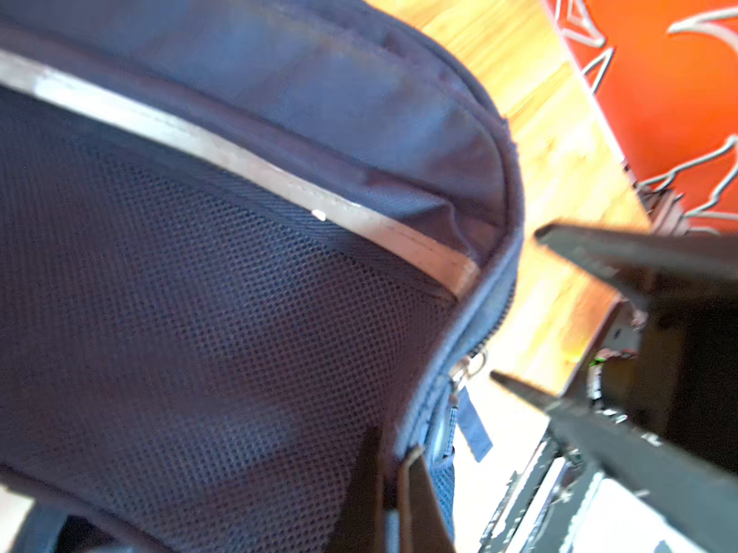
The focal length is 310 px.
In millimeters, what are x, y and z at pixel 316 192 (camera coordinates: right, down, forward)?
(-15, -23, 92)

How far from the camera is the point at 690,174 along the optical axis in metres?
0.428

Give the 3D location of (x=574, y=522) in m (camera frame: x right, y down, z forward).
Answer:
(0.242, 0.269, 0.358)

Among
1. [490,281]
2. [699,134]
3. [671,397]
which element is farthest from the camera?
[699,134]

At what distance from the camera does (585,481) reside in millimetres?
364

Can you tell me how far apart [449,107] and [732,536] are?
0.427 feet

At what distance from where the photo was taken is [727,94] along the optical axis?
346 millimetres

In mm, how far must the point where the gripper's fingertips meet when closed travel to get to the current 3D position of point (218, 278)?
69

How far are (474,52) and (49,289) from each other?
37.2cm

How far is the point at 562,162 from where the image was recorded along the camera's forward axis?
14.18 inches

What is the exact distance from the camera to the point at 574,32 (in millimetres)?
417

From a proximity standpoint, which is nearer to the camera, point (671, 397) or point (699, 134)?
point (671, 397)

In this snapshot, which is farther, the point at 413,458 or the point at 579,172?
the point at 579,172

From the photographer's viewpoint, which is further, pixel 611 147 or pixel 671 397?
pixel 611 147

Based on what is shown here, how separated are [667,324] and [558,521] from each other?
0.339m

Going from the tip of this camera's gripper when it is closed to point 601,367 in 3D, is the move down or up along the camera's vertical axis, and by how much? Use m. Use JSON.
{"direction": "down", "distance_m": 0.055}

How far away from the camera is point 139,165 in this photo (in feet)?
0.324

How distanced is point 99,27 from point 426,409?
13.6 cm

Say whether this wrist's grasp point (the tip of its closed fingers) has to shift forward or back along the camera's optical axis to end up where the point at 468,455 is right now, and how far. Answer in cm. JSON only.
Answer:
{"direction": "forward", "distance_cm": 20.8}

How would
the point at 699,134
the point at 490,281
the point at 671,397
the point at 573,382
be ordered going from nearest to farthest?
the point at 490,281 < the point at 671,397 < the point at 573,382 < the point at 699,134

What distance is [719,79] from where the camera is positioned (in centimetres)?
34.3

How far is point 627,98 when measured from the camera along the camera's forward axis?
1.388 feet

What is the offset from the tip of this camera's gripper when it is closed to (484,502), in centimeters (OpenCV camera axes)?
(11.1, 16.3, 21.5)

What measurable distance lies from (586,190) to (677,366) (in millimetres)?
331

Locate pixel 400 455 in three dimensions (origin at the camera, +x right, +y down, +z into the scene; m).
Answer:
(0.008, 0.041, 0.078)

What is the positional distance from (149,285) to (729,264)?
16.9 centimetres

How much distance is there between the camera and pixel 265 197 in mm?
95
